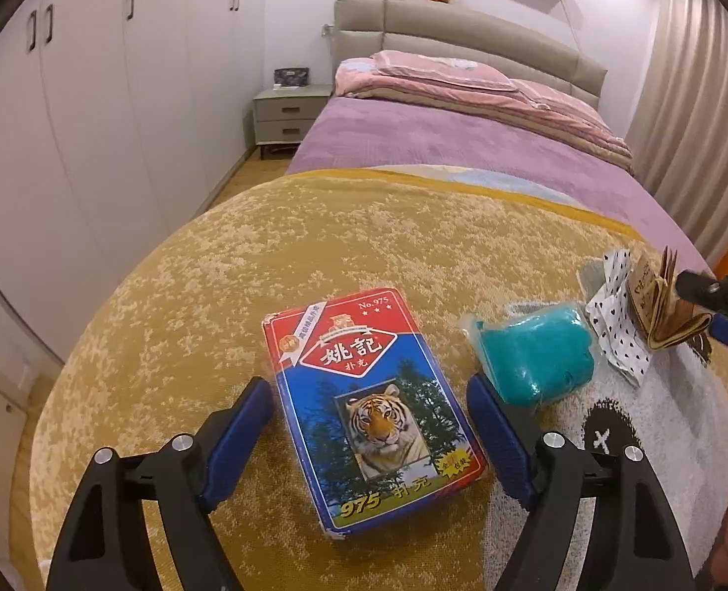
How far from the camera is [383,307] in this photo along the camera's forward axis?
12.7cm

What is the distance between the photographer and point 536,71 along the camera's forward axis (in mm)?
1327

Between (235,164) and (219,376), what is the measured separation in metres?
1.865

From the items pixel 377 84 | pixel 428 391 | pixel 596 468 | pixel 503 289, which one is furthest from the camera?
pixel 377 84

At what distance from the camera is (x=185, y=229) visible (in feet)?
0.609

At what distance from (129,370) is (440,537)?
161mm

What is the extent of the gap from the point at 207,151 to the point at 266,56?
975 mm

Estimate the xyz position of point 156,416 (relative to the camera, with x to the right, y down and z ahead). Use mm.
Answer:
(-95, 54, 107)

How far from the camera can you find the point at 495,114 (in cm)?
113.5

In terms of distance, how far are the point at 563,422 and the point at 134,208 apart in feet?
3.976

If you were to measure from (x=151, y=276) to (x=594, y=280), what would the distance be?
0.986 ft

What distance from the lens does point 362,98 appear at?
1136mm

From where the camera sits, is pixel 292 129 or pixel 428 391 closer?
pixel 428 391

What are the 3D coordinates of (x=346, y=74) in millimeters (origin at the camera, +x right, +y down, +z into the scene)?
(-87, -1016, 1132)

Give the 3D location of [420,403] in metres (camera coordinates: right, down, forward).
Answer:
(0.020, 0.039, 0.102)

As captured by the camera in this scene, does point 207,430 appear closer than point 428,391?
Yes

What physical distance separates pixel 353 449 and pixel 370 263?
107 mm

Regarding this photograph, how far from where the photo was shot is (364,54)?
1377 mm

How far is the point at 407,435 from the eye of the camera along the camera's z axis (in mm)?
95

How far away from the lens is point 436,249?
183 millimetres

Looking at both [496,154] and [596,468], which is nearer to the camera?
[596,468]

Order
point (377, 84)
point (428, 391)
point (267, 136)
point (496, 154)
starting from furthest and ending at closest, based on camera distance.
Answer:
point (267, 136)
point (377, 84)
point (496, 154)
point (428, 391)

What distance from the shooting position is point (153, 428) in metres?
0.103
